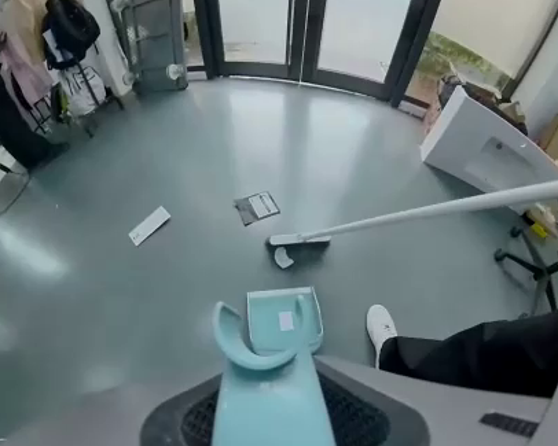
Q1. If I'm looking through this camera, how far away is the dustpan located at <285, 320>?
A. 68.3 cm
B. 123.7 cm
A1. A

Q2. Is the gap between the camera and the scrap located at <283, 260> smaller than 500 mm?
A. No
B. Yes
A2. A

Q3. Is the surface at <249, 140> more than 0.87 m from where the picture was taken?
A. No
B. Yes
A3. B

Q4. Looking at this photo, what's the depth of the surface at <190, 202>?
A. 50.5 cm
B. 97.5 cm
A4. B

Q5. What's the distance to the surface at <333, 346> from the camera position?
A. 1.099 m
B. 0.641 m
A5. B

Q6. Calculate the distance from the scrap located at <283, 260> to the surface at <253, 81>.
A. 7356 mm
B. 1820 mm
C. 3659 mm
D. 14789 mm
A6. B

